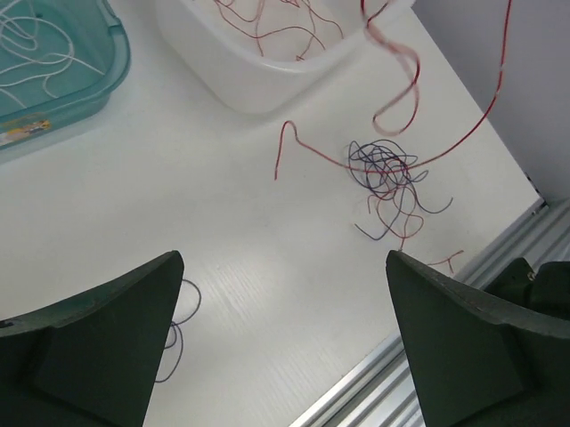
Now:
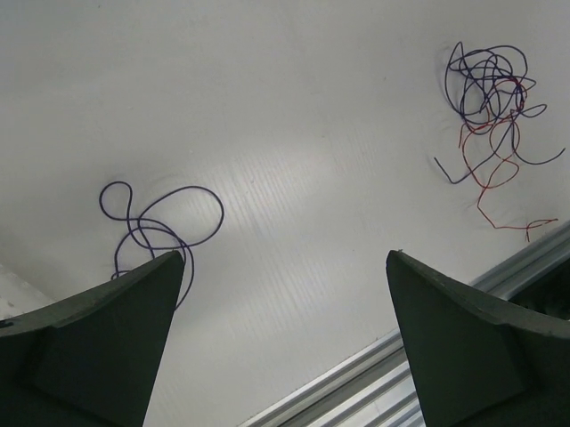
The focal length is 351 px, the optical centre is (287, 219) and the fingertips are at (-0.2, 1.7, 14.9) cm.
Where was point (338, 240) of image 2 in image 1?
[295, 301]
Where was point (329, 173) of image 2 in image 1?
[277, 252]
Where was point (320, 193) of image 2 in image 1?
[272, 268]
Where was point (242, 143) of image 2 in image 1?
[206, 242]
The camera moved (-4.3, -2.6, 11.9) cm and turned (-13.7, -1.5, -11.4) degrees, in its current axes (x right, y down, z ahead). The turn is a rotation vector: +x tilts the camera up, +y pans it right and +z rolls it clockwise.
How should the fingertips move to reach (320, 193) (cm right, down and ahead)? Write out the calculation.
In image 1: (272, 268)
Lens distortion: small
With the camera's turn undone = (272, 268) rotated by (13.7, 1.5, 11.4) degrees = (280, 181)
Disparity in x = 280 − 320 = -40 px
Pixels from centre = 280 − 287 = -7 px
Depth = (focal length × move right − pixels from centre × move ahead) ÷ disparity = (351 × (-4.3) − (-7) × 11.9) ÷ (-40) = (-1509.3 − (-83.3)) ÷ (-40) = -1426 ÷ (-40) = 35.6 cm
Right of the camera = (x − centre x) × depth ÷ focal length = (320 − 287) × 35.6 ÷ 351 = 3.3 cm
Down from the camera = (y − centre y) × depth ÷ focal length = (193 − 219) × 35.6 ÷ 351 = -2.6 cm
Offset = (right, down, depth) − fingertips = (3.3, -2.6, 35.6) − (-0.2, 1.7, 14.9) = (3.5, -4.3, 20.7) cm
Would the fingertips close on that exact spot? no
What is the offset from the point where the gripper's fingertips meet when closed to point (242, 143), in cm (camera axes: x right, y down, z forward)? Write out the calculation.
In image 1: (206, 242)
Lens distortion: small
With the camera's turn undone = (206, 242) rotated by (13.7, 1.5, 11.4) degrees = (220, 142)
Disparity in x = 220 − 242 = -22 px
Pixels from centre = 220 − 287 = -67 px
Depth = (focal length × move right − pixels from centre × move ahead) ÷ disparity = (351 × (-4.3) − (-67) × 11.9) ÷ (-22) = (-1509.3 − (-797.3)) ÷ (-22) = -712 ÷ (-22) = 32.4 cm
Right of the camera = (x − centre x) × depth ÷ focal length = (242 − 287) × 32.4 ÷ 351 = -4.2 cm
Down from the camera = (y − centre y) × depth ÷ focal length = (143 − 219) × 32.4 ÷ 351 = -7.0 cm
Offset = (right, down, depth) − fingertips = (-4.2, -7.0, 32.4) − (-0.2, 1.7, 14.9) = (-4.0, -8.7, 17.5) cm
Would the fingertips close on that exact spot? no
